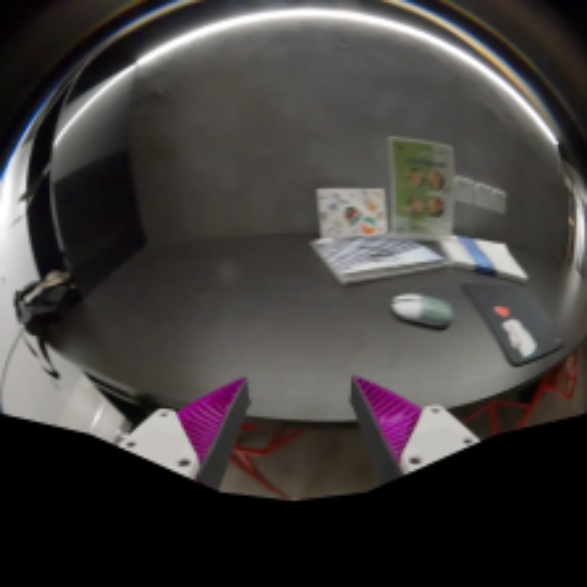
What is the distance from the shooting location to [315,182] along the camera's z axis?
0.64m

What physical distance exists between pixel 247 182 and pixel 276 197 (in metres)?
0.11

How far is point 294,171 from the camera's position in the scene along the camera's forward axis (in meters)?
0.63

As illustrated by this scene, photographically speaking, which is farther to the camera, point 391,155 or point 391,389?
point 391,155

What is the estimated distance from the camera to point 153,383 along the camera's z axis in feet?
0.84

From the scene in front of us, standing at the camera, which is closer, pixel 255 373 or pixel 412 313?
pixel 255 373

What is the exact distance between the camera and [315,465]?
37.58 inches

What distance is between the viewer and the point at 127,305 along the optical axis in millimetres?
434

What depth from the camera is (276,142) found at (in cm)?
58.3

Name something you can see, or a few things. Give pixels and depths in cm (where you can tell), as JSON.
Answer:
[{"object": "dark mat", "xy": [509, 326]}, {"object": "upright green-and-white card", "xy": [420, 187], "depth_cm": 53.8}, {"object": "small pale mouse", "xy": [423, 310], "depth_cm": 32.4}, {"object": "dark table", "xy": [237, 302], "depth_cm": 41.6}]

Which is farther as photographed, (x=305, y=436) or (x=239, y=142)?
(x=305, y=436)

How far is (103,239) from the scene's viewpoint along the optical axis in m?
0.58

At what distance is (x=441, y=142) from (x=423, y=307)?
609 millimetres

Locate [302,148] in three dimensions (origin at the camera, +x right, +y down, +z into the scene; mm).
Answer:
(26, -433, 588)

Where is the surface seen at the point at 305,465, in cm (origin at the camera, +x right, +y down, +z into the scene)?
(6.0, 91.6, 96.0)

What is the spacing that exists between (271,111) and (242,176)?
23.8 cm

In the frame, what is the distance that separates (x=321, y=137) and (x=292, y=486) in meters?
1.48

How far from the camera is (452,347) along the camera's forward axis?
279 mm
